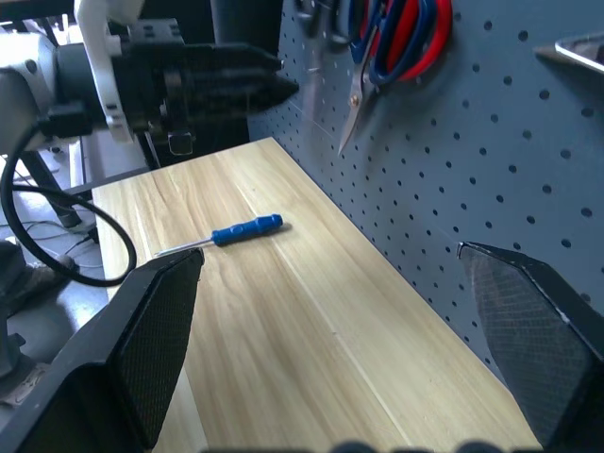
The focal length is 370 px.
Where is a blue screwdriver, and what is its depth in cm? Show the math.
Pixel: (267, 224)
Edge pixels: (154, 256), (281, 219)
Size in pixels = √((281 - 154)² + (256 - 219)²) = 132 px
Physical size ≈ 15.8 cm
Depth = focal length × physical size / size in pixels = 370 × 15.8 / 132 = 44.3 cm
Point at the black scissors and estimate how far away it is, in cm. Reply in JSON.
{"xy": [338, 41], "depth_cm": 35.4}
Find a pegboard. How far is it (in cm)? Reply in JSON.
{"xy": [483, 150], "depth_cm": 24.8}
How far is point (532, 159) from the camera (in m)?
0.218
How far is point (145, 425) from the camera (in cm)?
6.8
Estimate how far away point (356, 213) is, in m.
0.447
